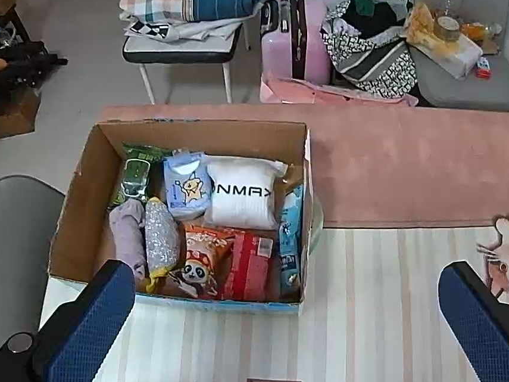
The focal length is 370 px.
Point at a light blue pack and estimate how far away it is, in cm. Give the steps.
Location: (183, 185)
Endpoints: (186, 151), (189, 221)
Size in pixels = √((189 - 186)² + (221 - 151)²) = 70 px
True size ≈ 11.0 cm
Distance = focal length · true size / size in pixels = 370 · 11.0 / 70 = 58.1 cm
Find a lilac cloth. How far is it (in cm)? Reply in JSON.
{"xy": [130, 236], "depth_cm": 48.2}
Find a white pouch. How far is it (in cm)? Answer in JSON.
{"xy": [242, 192], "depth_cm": 50.5}
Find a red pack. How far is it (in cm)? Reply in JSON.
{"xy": [250, 266], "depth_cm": 46.7}
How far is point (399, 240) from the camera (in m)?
0.528
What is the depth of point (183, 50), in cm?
119.7
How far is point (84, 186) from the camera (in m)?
0.491
